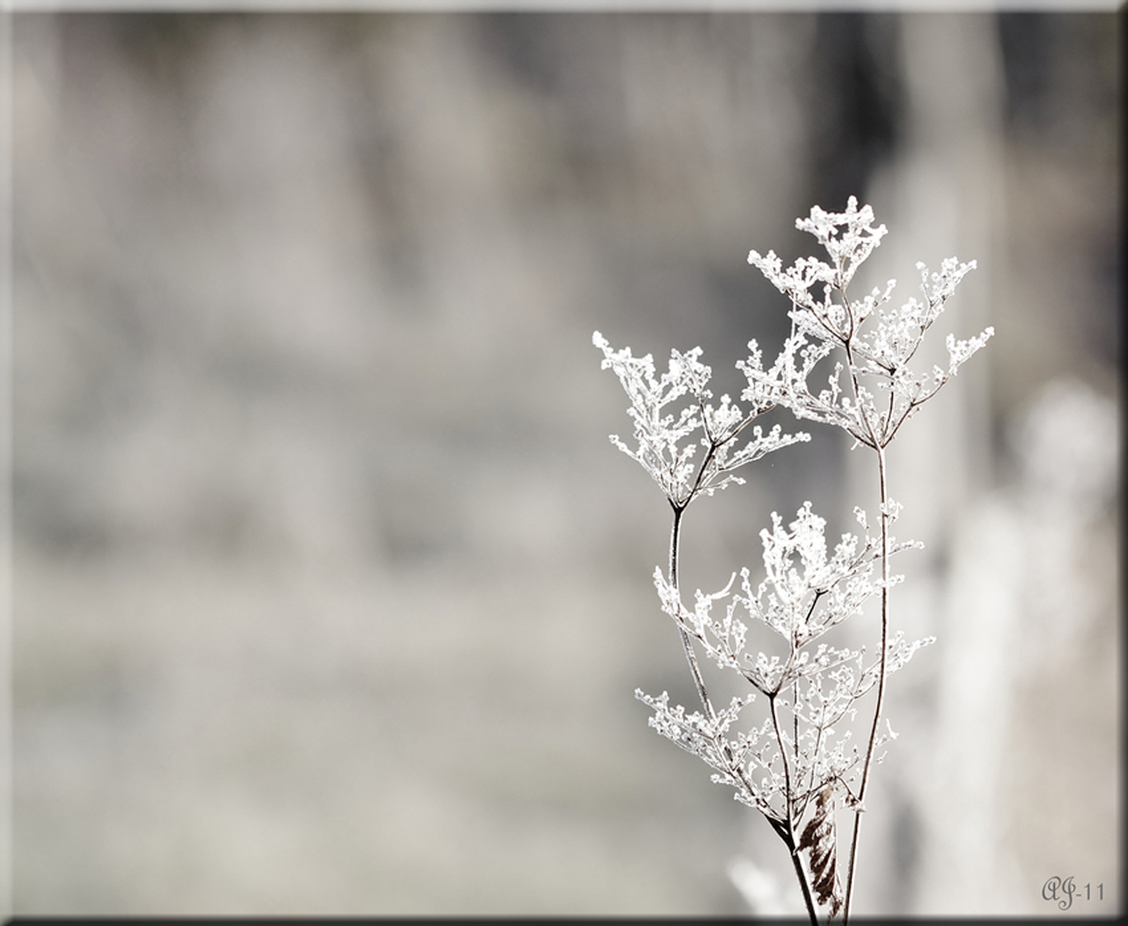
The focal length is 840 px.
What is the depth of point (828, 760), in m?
0.29
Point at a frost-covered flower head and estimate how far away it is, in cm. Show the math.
Position in the image: (857, 342)
Endpoints: (818, 207), (892, 438)
Size in the image = √((892 − 818)² + (438 − 207)²) = 243 px
Real size ≈ 8.4 cm
Distance from the camera = focal length × real size / size in the image = 840 × 8.4 / 243 = 29.0 cm
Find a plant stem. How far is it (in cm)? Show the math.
Position in the image: (879, 685)
Endpoints: (847, 924), (883, 450)
Size in the image = √((883 − 847)² + (924 − 450)²) = 475 px
Real size ≈ 15.3 cm
Distance from the camera = focal length × real size / size in the image = 840 × 15.3 / 475 = 27.1 cm
